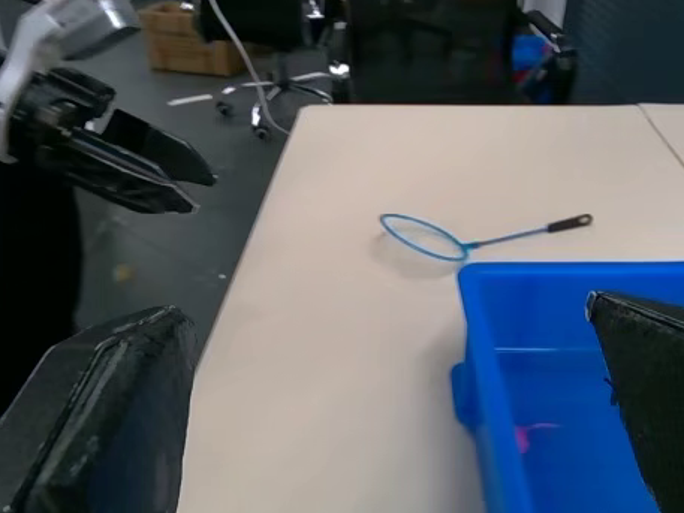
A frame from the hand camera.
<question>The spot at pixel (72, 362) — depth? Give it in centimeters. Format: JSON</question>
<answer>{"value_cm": 6.8}</answer>
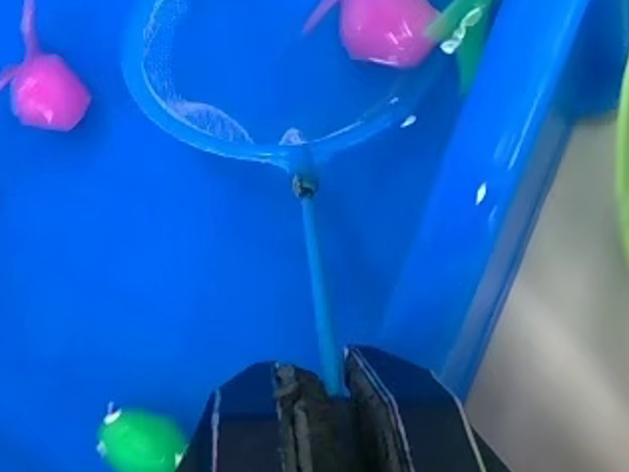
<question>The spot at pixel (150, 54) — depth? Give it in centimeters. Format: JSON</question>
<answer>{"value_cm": 19.4}</answer>
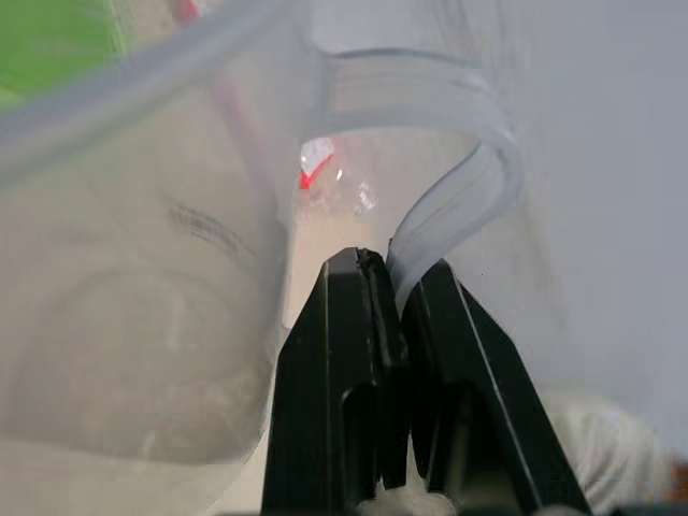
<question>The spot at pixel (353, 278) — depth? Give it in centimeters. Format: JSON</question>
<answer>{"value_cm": 6.9}</answer>
